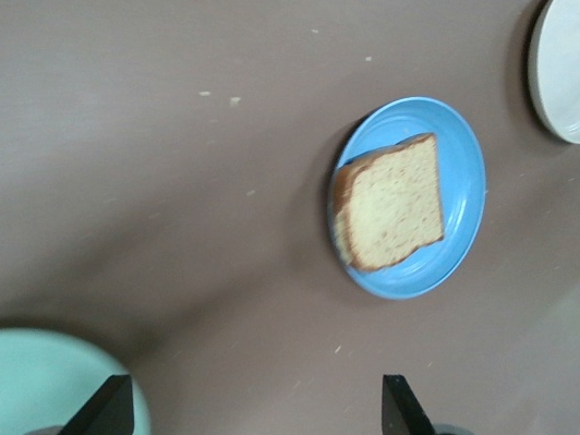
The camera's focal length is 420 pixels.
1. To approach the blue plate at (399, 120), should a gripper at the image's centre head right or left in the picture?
right
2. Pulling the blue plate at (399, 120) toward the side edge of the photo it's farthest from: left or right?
left
